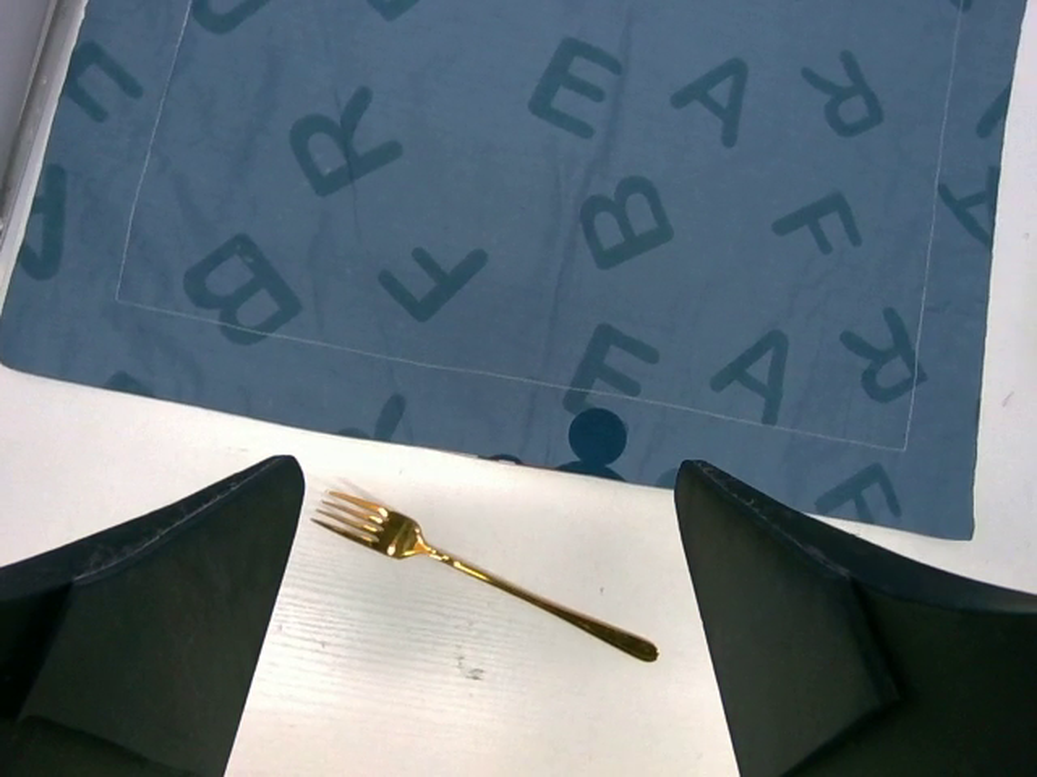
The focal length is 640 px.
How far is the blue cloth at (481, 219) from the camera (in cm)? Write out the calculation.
True span ≈ 58.2 cm
Edges: (42, 176), (989, 269)
Span in the image = √((989 - 42)² + (269 - 176)²) = 952 px
Depth = focal length × true span / span in the image = 640 × 58.2 / 952 = 39.1 cm
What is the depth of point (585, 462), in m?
0.37
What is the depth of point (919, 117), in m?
0.43
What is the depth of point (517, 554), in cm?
36.0
